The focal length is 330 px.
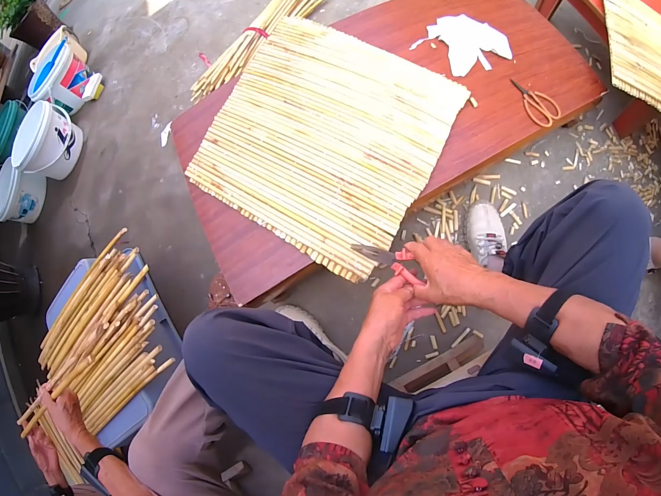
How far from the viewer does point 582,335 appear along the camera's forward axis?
9.87 inches

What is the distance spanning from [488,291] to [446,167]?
0.833 feet

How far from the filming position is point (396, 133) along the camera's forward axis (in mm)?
530

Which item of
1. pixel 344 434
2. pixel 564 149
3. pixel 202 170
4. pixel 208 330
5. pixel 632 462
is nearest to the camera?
pixel 632 462

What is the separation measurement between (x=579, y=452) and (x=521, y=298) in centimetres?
20.2

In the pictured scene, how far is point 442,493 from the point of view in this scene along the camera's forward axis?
7.17 inches

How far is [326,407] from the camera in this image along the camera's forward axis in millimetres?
369

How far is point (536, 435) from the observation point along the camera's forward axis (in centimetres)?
20.4

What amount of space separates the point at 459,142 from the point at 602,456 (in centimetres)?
51.9

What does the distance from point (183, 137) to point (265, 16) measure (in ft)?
1.611

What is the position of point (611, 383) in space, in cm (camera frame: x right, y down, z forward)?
(25.5, 12.9, 20.3)

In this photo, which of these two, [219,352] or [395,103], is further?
[395,103]

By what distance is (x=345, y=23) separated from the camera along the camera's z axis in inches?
23.28

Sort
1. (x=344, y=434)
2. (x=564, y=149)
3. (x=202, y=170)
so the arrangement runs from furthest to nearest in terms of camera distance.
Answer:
(x=564, y=149) > (x=202, y=170) > (x=344, y=434)

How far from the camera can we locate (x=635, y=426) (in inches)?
4.93

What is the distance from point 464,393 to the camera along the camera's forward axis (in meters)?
0.336

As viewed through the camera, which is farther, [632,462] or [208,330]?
[208,330]

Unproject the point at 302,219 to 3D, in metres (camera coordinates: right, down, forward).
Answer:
(-0.047, -0.048, 0.547)

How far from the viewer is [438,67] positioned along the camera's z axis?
21.99 inches

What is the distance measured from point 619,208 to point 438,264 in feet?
0.802

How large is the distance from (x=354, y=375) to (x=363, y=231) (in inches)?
9.19

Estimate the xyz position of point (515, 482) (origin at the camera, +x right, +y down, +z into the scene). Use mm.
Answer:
(123, 168, 161)

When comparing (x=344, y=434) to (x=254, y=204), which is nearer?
(x=344, y=434)
